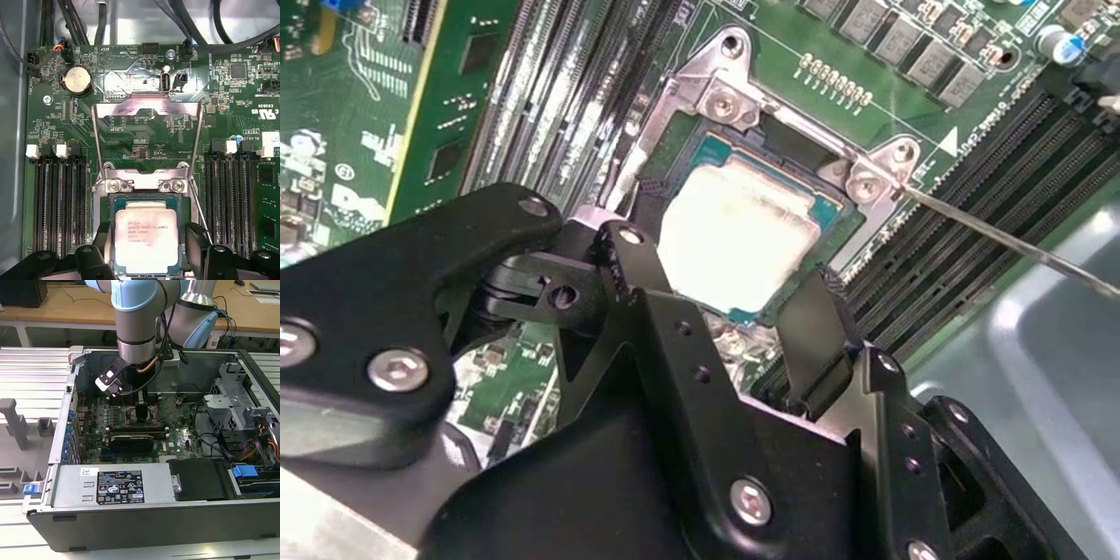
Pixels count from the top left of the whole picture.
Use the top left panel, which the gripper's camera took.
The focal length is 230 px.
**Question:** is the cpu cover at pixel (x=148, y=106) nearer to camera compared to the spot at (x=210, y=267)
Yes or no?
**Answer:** no

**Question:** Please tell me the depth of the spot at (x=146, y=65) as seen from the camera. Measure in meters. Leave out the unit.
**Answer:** 0.180

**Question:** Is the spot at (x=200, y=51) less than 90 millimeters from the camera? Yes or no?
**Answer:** no

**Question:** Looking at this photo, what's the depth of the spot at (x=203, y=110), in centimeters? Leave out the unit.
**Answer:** 17.6

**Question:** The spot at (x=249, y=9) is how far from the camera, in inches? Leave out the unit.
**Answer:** 7.8

